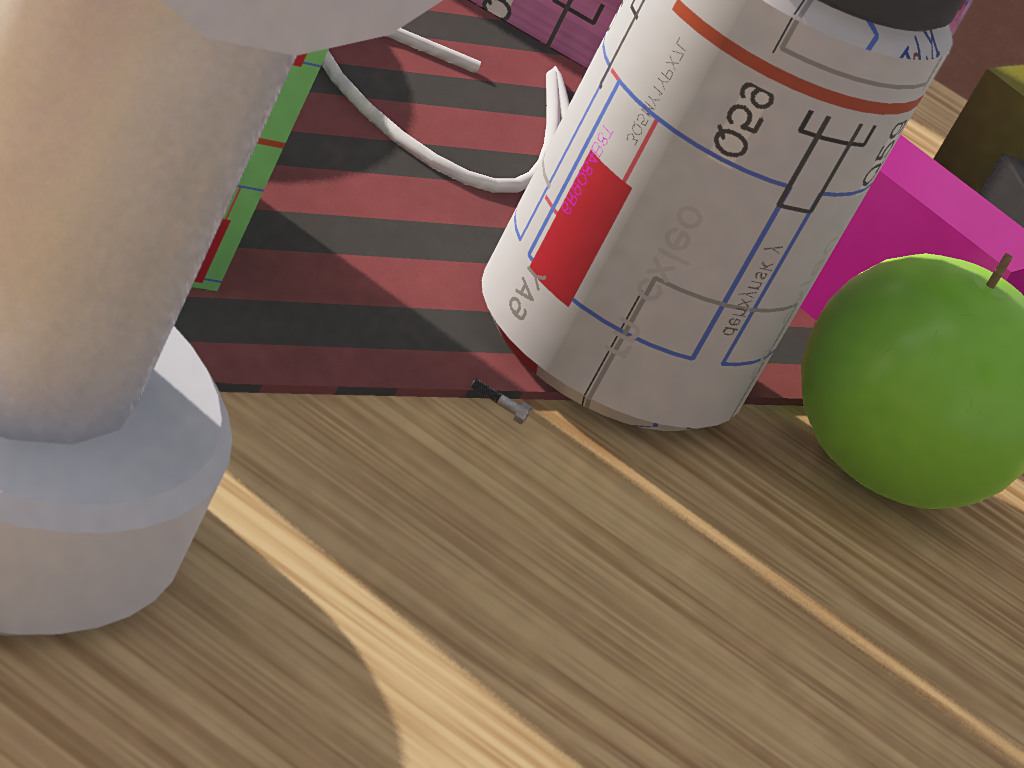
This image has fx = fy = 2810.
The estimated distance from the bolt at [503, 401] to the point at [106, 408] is 17.2 centimetres.
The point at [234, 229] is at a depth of 69.8 centimetres.
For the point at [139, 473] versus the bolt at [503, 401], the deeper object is the bolt at [503, 401].
